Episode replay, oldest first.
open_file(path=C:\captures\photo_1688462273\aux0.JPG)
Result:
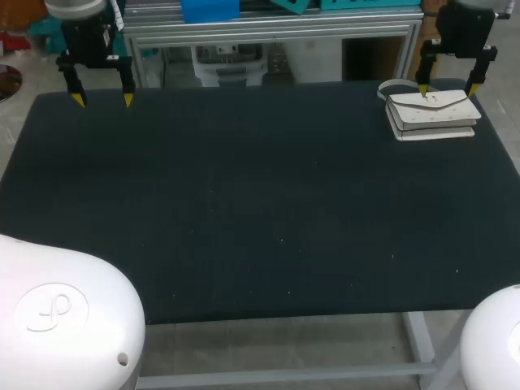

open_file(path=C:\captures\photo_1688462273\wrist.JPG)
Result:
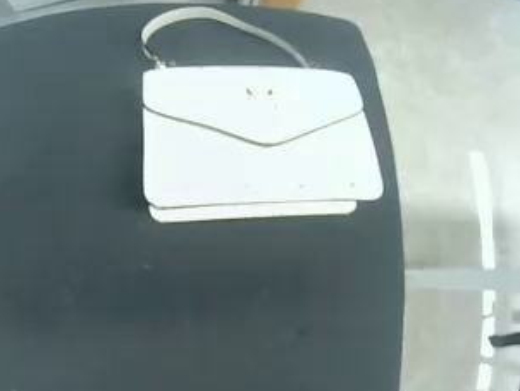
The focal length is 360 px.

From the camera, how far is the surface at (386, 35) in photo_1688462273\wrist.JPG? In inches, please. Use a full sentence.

The camera is separated from the surface at (386, 35) in photo_1688462273\wrist.JPG by 53.8 inches.

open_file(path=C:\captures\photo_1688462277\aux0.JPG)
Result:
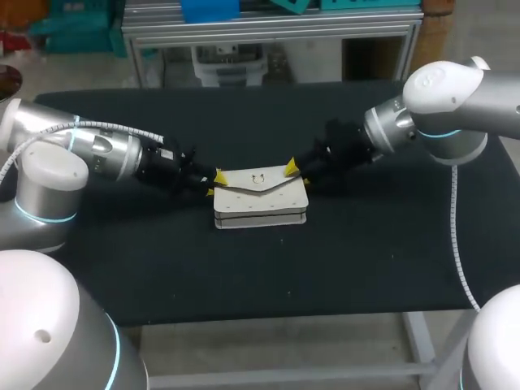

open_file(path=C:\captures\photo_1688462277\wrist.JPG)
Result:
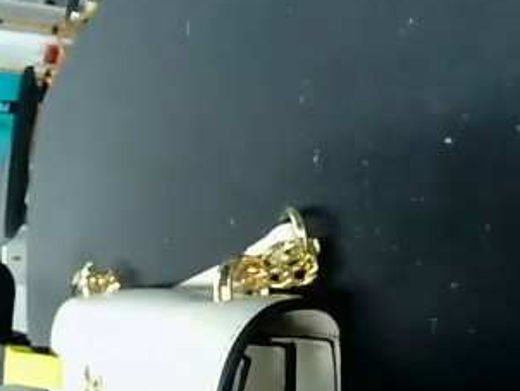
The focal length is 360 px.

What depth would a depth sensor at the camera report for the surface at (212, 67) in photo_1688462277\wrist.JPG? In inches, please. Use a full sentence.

The distance between the camera and the surface at (212, 67) in photo_1688462277\wrist.JPG comes out to 7.7 inches.

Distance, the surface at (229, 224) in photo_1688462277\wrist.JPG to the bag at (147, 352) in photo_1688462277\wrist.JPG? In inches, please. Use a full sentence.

The real-world distance between the surface at (229, 224) in photo_1688462277\wrist.JPG and the bag at (147, 352) in photo_1688462277\wrist.JPG is approximately 2.8 inches.

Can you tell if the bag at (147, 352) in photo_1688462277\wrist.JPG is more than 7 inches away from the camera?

No

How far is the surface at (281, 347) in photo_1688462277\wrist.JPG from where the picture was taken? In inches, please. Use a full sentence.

The surface at (281, 347) in photo_1688462277\wrist.JPG appears at a camera distance of 4.1 inches.

